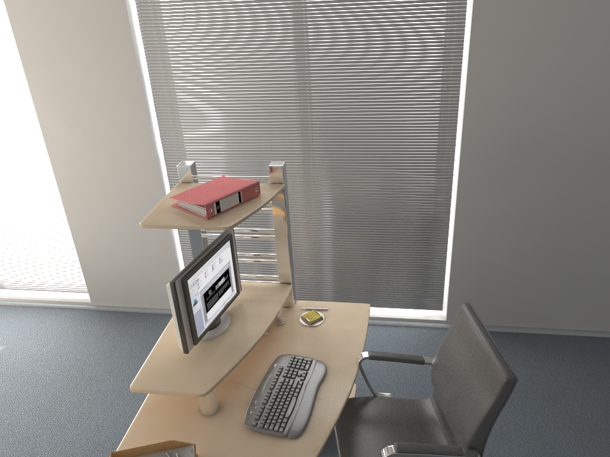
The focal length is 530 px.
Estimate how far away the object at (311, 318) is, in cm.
281.8
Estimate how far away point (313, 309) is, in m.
2.89
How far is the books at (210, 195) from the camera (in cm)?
243.1
